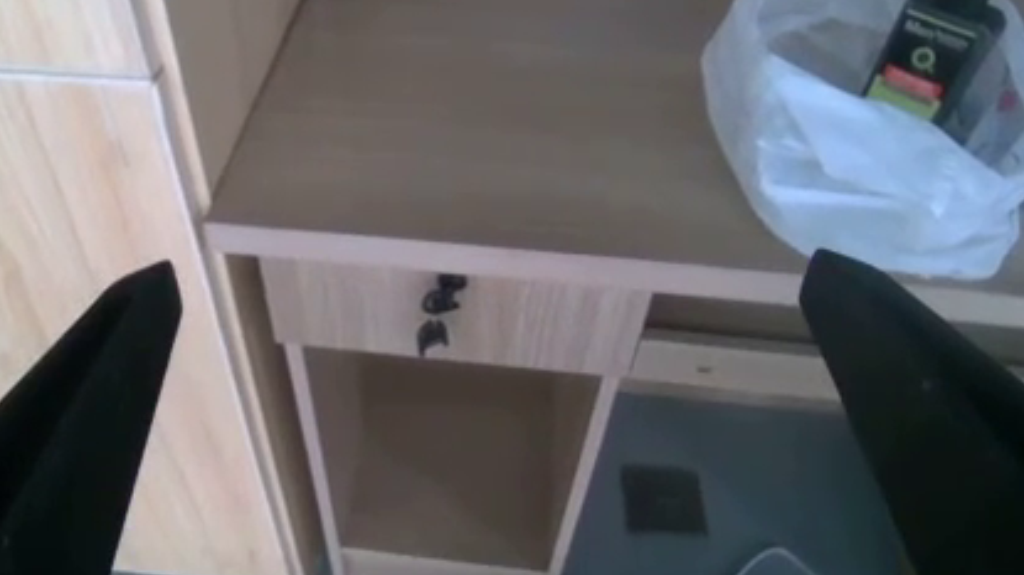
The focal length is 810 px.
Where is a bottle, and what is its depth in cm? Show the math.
Location: (946, 33)
Edge pixels: (901, 12), (989, 51)
Apparent size = sqrt((989 - 901)**2 + (51 - 12)**2) = 96 px
Physical size ~ 6.1 cm
Distance from the camera = focal length * physical size / apparent size = 810 * 6.1 / 96 = 51.5 cm
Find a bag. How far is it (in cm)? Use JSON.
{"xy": [864, 183], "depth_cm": 45.5}
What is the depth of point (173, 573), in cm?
94.7
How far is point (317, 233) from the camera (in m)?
0.520
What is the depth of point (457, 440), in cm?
103.5
